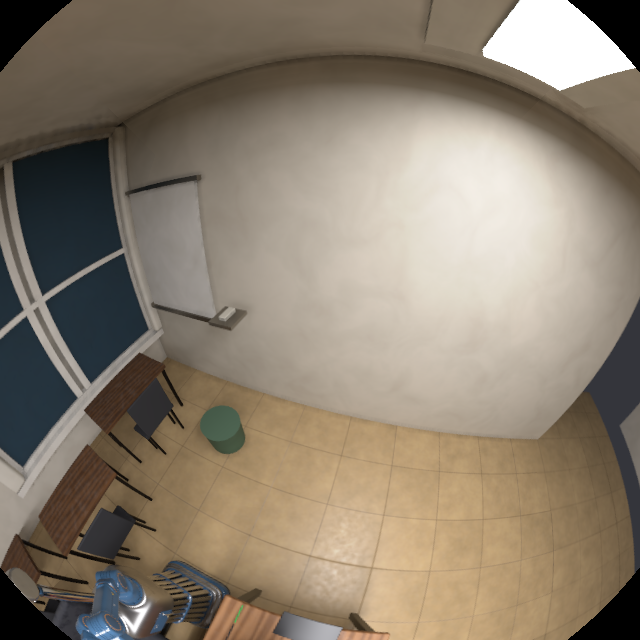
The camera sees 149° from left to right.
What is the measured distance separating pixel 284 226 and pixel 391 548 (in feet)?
8.490

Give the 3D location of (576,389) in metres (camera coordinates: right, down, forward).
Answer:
(2.631, 0.713, 1.422)

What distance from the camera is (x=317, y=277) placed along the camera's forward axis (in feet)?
5.441

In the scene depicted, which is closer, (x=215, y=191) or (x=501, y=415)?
(x=215, y=191)

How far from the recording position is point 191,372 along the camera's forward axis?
109.62 inches

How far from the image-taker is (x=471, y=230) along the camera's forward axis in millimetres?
1181

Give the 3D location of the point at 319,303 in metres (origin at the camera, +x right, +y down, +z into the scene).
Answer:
(-0.004, -0.120, 1.771)

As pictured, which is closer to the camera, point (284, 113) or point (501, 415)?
point (284, 113)

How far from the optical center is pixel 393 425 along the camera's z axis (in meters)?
2.328

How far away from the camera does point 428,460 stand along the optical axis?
6.432 feet

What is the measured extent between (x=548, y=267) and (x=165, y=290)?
3.296 m

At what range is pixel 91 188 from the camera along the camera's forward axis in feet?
4.227

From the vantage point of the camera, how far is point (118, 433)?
1.871m

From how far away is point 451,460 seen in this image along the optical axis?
1.928 meters

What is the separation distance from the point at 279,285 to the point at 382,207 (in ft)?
3.021

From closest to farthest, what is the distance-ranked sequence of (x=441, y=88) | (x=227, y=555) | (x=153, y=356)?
(x=441, y=88), (x=227, y=555), (x=153, y=356)

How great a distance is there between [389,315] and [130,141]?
2.800 metres

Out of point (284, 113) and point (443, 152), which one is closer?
point (443, 152)

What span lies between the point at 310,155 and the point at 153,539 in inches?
123.58

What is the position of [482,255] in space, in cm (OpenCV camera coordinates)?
(100.0, -39.7, 123.4)

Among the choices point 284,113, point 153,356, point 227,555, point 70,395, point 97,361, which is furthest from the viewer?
point 153,356

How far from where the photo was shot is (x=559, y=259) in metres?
1.024

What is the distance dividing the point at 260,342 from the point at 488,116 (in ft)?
7.974
